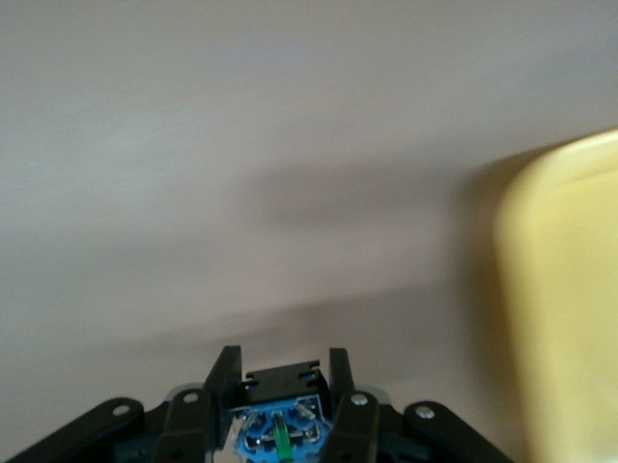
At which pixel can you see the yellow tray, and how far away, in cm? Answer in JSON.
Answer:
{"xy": [570, 290], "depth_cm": 20.4}

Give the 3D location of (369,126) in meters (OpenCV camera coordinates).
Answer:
(0.029, -0.053, 0.186)

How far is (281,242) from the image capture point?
0.196 metres

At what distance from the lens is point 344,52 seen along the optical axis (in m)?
0.179

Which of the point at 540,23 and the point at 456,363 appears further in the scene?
the point at 456,363

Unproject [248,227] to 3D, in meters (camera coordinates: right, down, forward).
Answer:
(-0.033, -0.003, 0.194)

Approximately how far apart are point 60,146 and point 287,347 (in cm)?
15.6

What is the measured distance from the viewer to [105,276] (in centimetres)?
19.7

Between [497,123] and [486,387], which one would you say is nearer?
[497,123]

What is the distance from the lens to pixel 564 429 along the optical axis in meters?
0.221

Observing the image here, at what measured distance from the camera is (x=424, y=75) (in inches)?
7.15

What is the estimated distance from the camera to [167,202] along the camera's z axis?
0.625 feet

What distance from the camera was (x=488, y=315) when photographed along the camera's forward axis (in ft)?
0.671

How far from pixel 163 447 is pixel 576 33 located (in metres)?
0.238

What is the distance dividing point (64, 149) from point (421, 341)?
0.212 metres

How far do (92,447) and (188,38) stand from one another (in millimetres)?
169

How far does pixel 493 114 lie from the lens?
0.185 metres
